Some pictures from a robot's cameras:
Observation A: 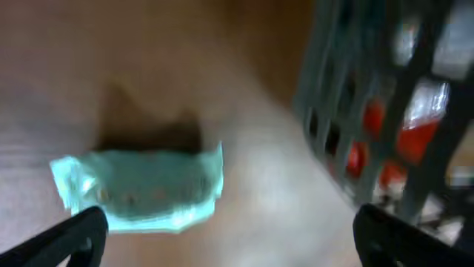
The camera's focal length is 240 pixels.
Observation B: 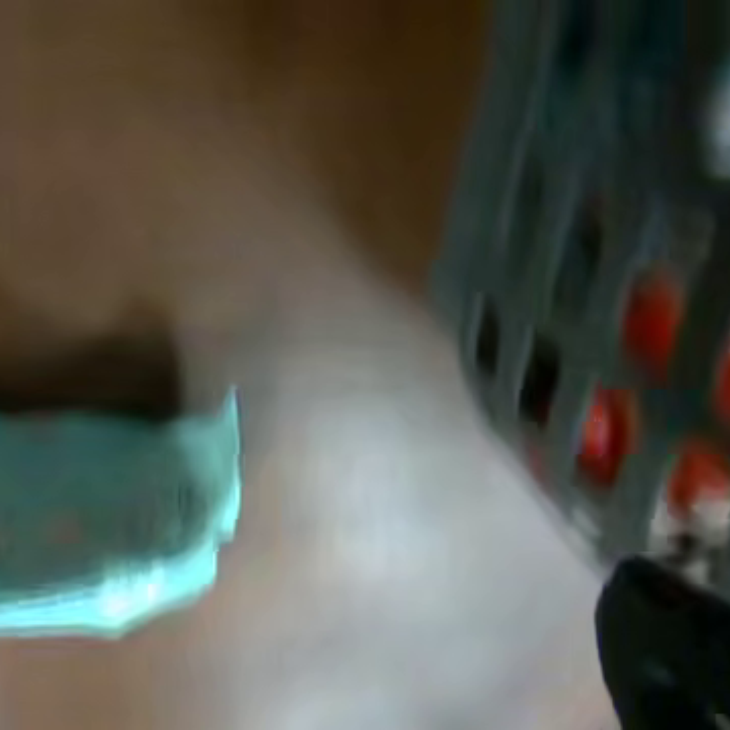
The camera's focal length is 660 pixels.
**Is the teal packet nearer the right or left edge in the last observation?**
Left.

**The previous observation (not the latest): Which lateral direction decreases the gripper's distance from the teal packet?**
Left.

